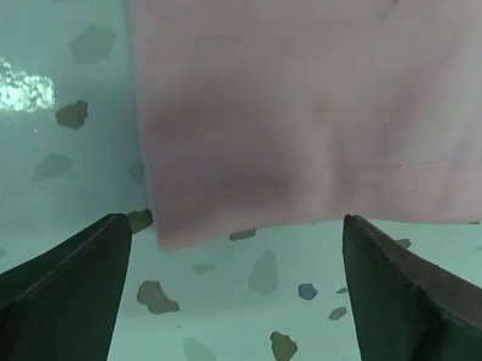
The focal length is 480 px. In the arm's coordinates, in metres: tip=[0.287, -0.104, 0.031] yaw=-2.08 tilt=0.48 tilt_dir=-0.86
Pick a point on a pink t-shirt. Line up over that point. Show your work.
Pink t-shirt: pixel (373, 28)
Spot straight below the gripper: (224, 186)
Error right in the image ≈ 0.052 m
Error up in the image ≈ 0.055 m
Image right, in the arm's axes = (cos(yaw), sin(yaw)) = (cos(-2.08), sin(-2.08)) = (-0.487, -0.873)
Image up, in the arm's axes = (-sin(yaw), cos(yaw)) = (0.873, -0.487)
Move = error right × image right + error up × image up = 0.052 × (-0.487, -0.873) + 0.055 × (0.873, -0.487) = (0.023, -0.072) m
Goal = tip + move = (0.287, -0.104) + (0.023, -0.072) = (0.310, -0.176) m
Length of the move = √(0.023² + (-0.072)²) = 0.076 m
Lined up to begin with (within 0.02 m)? 0.076 ≥ 0.02, so no
